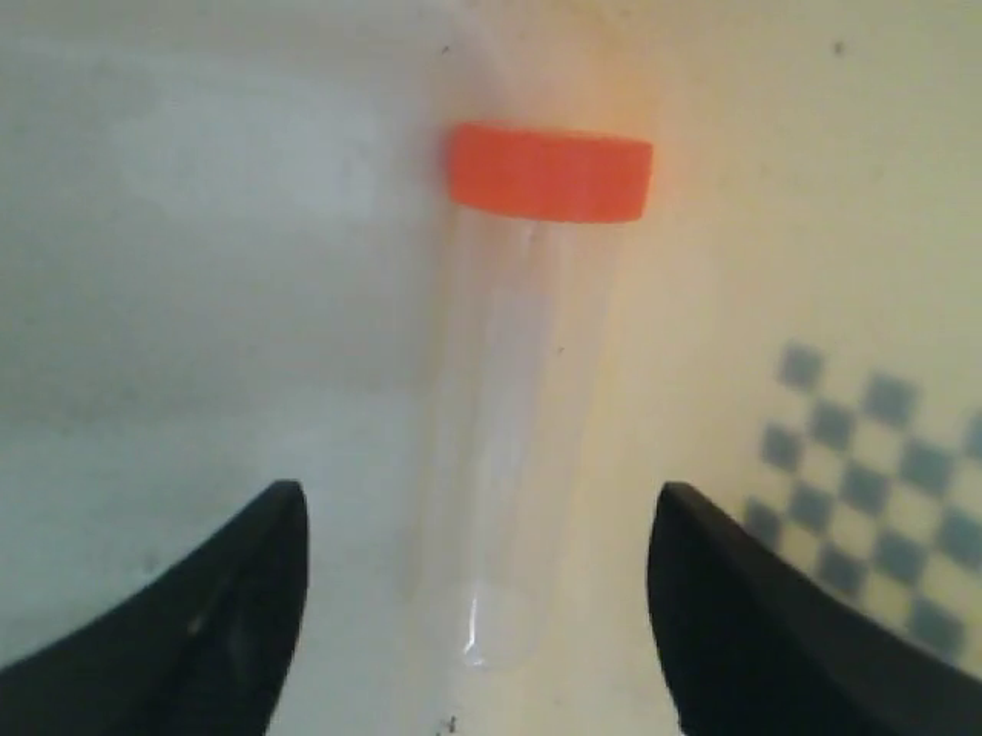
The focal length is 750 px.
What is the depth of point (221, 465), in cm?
13.5
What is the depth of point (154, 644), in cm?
7.2
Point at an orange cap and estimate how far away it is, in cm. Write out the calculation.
Position in the image: (513, 172)
Edge pixels: (544, 219), (553, 130)
Apparent size = √((553 − 544)² + (219 − 130)²) = 89 px
True size ≈ 1.4 cm
Depth = focal length × true size ÷ apparent size = 750 × 1.4 ÷ 89 = 11.8 cm
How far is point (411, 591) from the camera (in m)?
0.16
